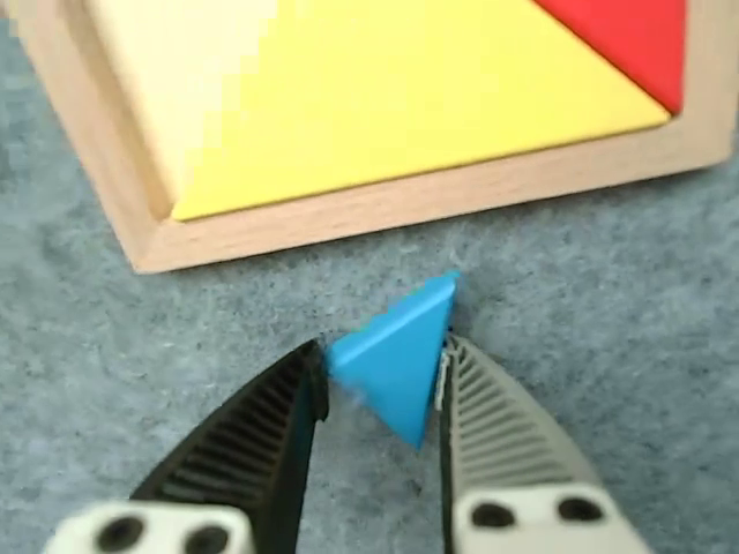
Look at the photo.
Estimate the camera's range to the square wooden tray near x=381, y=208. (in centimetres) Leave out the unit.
10.4

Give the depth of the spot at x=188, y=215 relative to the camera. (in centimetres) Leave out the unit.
10.5

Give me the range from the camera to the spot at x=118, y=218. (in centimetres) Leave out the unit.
10.5

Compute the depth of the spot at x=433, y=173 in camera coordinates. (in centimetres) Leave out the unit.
10.0

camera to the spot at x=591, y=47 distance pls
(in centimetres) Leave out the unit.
8.8

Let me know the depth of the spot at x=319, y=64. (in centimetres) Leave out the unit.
9.1

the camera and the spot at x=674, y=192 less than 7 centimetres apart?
No.

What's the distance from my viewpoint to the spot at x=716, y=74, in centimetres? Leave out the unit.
9.1

